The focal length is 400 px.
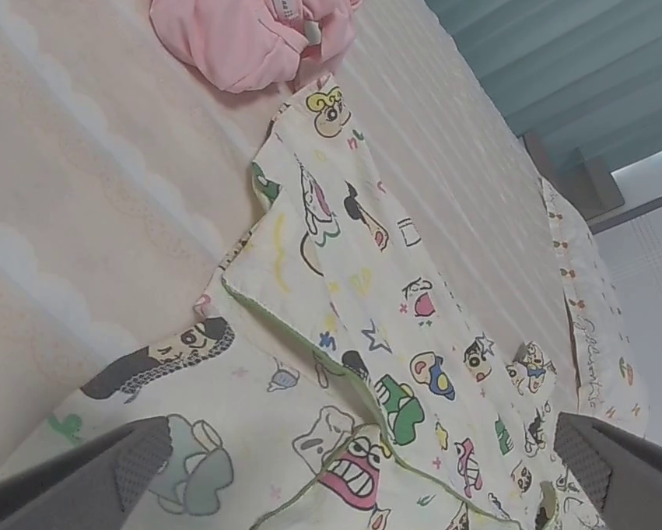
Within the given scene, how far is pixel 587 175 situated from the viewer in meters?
1.480

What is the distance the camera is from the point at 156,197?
19.7cm

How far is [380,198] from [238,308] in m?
0.172

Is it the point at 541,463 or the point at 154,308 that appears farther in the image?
the point at 541,463

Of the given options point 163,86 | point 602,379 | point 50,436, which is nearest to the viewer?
point 50,436

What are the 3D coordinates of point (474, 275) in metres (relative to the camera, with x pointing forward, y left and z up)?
(0.482, -0.177, -0.015)

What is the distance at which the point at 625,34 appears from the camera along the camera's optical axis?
1095 mm

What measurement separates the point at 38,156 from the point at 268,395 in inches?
6.25

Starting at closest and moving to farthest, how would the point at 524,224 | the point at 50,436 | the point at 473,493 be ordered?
1. the point at 50,436
2. the point at 473,493
3. the point at 524,224

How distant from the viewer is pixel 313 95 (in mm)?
293

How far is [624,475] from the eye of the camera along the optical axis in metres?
0.061

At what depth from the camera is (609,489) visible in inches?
2.60

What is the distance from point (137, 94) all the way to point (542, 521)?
0.544 meters

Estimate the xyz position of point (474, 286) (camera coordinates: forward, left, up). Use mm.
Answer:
(468, -172, -27)

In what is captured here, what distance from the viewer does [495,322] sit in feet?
1.585

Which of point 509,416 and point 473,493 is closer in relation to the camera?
point 473,493

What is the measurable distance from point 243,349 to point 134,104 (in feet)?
0.478

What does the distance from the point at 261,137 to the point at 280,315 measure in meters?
0.134

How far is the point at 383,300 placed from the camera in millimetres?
302

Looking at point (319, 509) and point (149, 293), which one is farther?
point (319, 509)

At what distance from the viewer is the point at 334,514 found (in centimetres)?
20.5

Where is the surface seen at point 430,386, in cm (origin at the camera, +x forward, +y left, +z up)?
(31.6, -7.9, -9.9)

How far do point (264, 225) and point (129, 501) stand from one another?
6.03 inches
